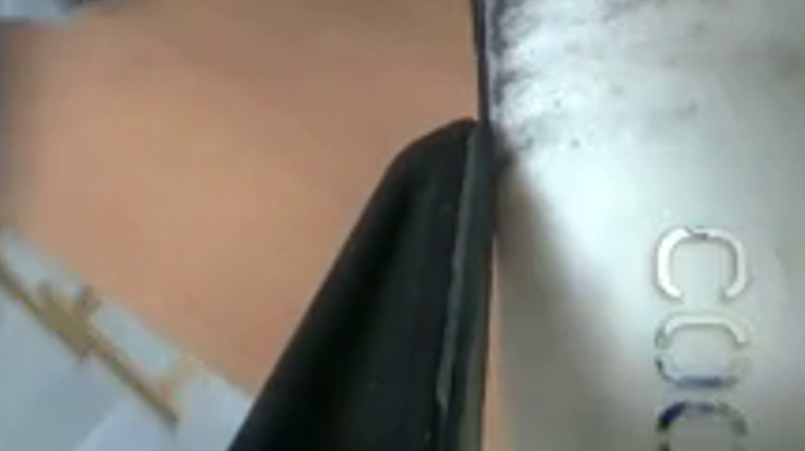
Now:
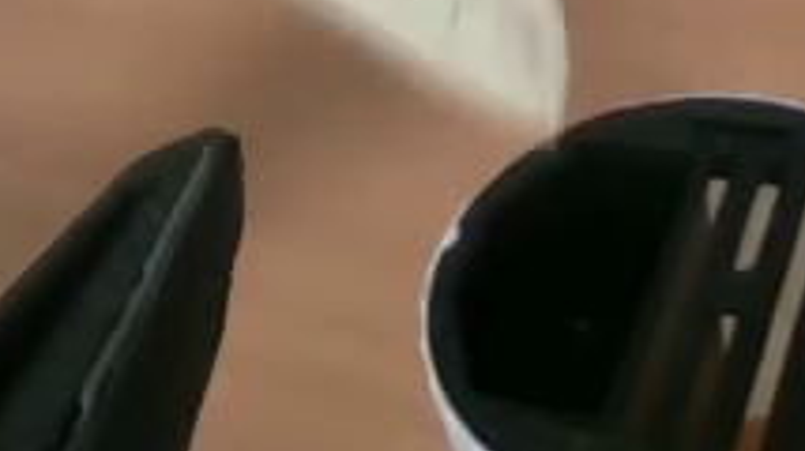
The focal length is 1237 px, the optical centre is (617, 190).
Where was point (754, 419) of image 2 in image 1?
out of view
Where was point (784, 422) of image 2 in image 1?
out of view
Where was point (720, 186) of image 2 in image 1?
out of view
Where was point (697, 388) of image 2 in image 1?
out of view
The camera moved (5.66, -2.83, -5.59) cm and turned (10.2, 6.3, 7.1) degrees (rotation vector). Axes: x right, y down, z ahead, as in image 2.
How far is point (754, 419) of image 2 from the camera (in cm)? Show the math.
In image 1: out of view, so can't triangulate
Depth by eye: about 31.1 cm
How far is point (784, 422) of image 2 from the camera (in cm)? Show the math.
In image 1: out of view, so can't triangulate
Depth by eye: about 30.9 cm
